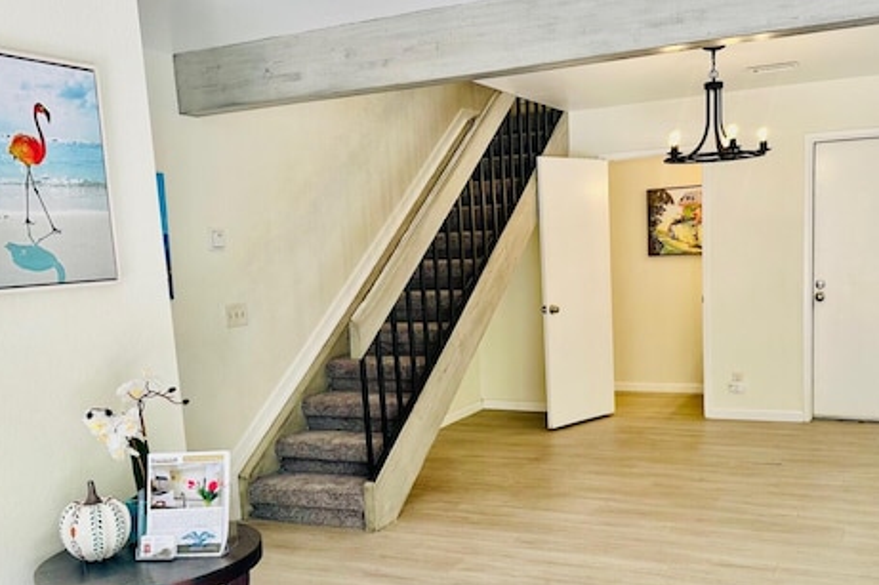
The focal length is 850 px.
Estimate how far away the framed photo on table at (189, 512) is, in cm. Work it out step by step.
Edge pixels: (184, 451), (184, 557)
True size ≈ 27.6 cm
Apparent size = 557 - 451 = 106 px
Depth = focal length · true size / apparent size = 850 · 27.6 / 106 = 221.3 cm
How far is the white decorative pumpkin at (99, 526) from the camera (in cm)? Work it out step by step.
Edge pixels: (118, 499), (76, 559)
True size ≈ 18.5 cm
Apparent size = √((118 - 76)² + (559 - 499)²) = 73 px
Depth = focal length · true size / apparent size = 850 · 18.5 / 73 = 215.4 cm
